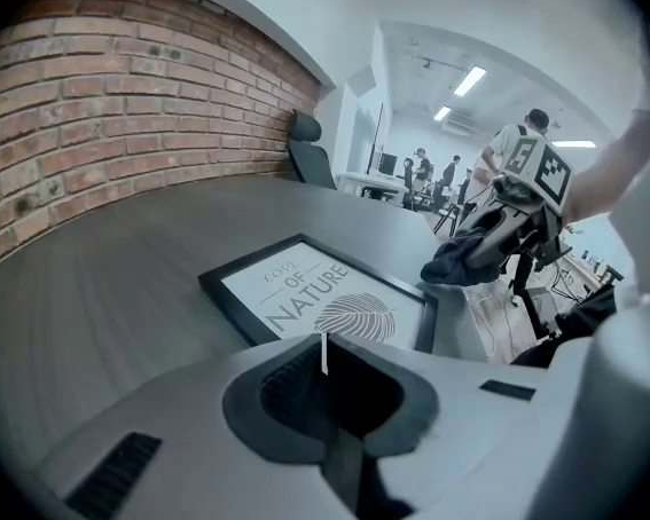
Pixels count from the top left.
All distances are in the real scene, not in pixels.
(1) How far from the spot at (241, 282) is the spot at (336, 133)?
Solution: 1357 mm.
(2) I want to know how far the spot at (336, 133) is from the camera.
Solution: 1101 mm.
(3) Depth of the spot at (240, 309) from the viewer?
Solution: 128 mm.
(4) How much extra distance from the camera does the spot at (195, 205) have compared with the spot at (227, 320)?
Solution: 196 mm.
